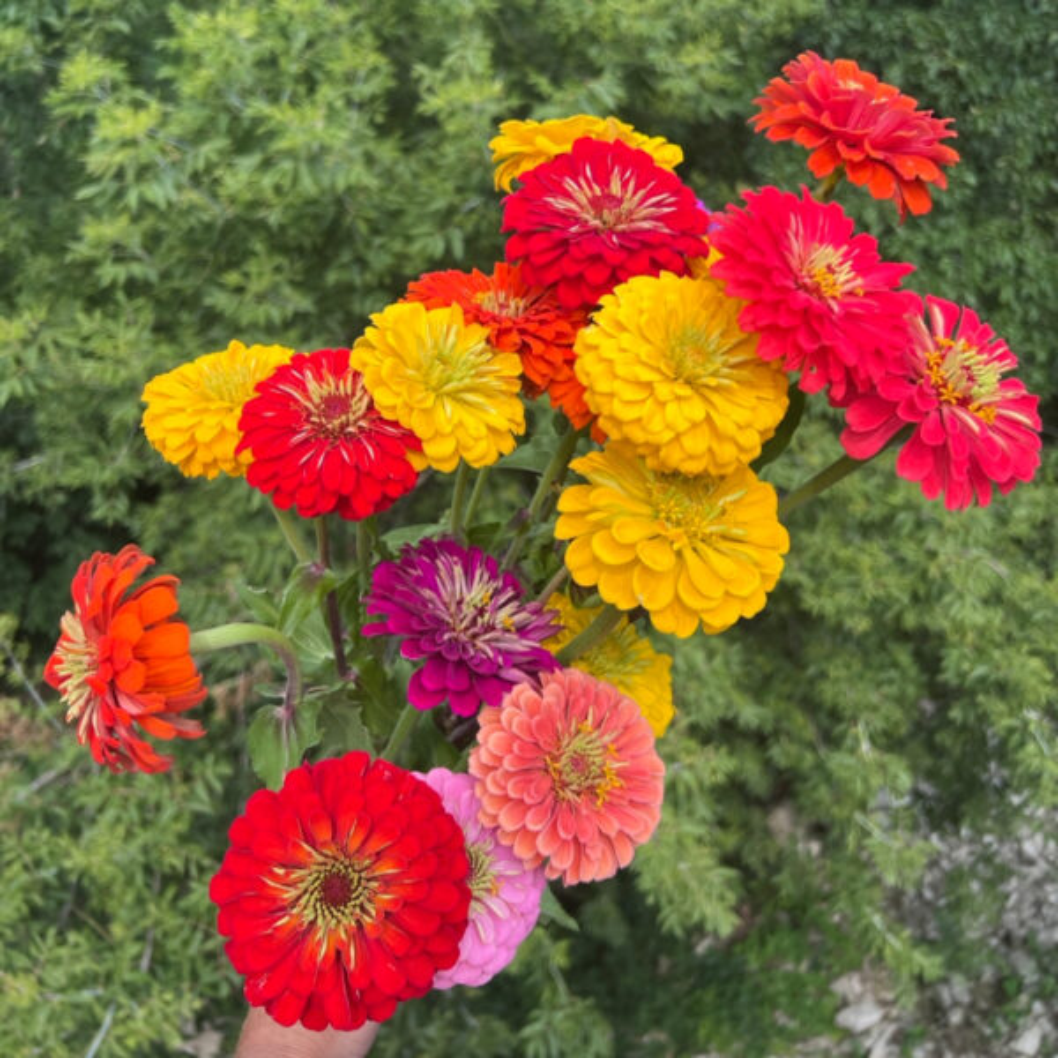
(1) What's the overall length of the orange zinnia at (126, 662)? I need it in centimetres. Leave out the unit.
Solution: 8.4
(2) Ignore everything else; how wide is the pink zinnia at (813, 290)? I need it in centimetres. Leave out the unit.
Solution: 8.7
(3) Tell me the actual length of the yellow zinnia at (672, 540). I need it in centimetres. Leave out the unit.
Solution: 9.3
